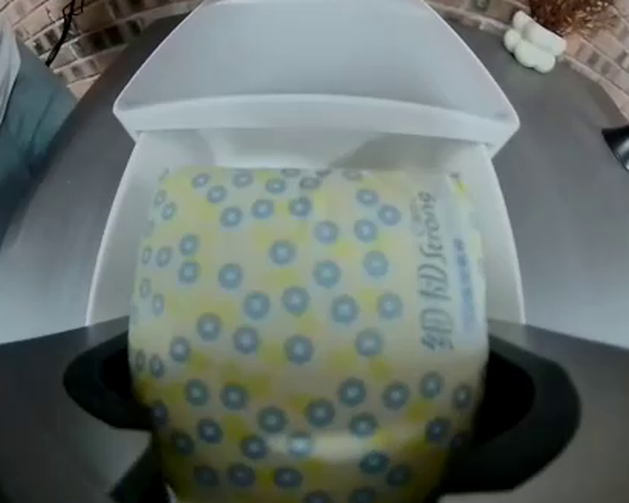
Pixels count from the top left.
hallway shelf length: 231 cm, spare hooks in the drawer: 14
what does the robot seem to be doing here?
it seems to be moving a patterned package into or out of a white container.
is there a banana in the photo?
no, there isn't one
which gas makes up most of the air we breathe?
nitrogen
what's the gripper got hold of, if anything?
a soft-looking package with blue rings and yellow patches
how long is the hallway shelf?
the hallway shelf is 231 cm long.
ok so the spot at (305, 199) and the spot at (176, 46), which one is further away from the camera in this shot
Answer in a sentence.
The spot at (176, 46) is farther.
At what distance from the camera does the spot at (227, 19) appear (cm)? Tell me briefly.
Roughly 10.3 centimetres.
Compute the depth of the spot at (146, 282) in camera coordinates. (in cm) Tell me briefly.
Estimated at 6.4 centimetres.
